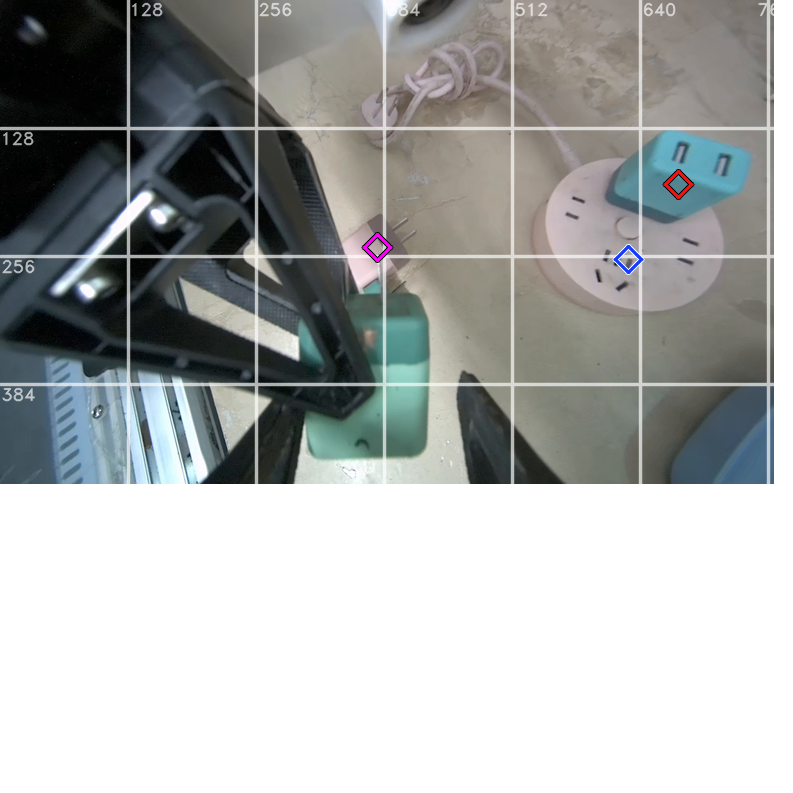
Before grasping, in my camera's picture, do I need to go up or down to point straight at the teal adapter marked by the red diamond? up
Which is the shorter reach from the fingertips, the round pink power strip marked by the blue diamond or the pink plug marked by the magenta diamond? pink plug
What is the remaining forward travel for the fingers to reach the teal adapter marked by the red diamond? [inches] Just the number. 3.1
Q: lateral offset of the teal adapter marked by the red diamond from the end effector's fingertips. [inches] right by 6.3
